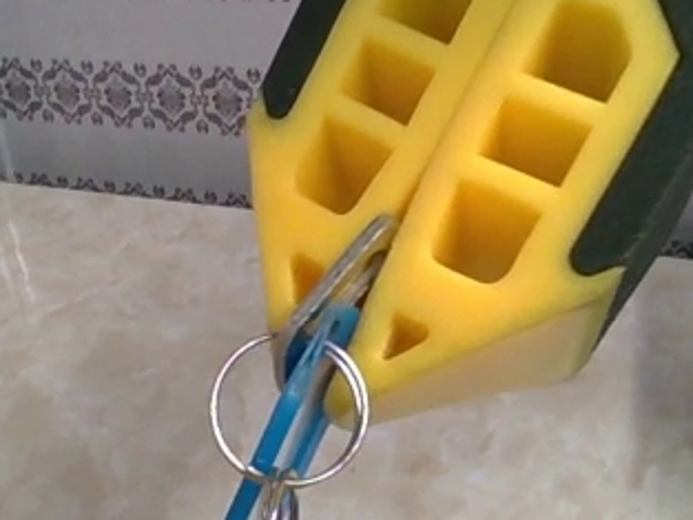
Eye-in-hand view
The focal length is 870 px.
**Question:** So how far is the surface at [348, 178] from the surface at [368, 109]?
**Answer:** Approx. 1.2 cm.

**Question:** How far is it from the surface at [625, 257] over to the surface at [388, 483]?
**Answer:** Approx. 44.1 cm.

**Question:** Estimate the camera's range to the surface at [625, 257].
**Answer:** Approx. 10.1 cm.

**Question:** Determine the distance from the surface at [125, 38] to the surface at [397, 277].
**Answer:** Approx. 78.6 cm.

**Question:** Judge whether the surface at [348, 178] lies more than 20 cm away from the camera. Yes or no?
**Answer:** No.

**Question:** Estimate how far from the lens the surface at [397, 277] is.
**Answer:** Approx. 10.8 cm.

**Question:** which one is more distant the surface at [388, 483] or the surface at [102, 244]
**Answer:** The surface at [102, 244].

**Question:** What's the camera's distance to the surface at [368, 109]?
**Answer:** Approx. 11.2 cm.

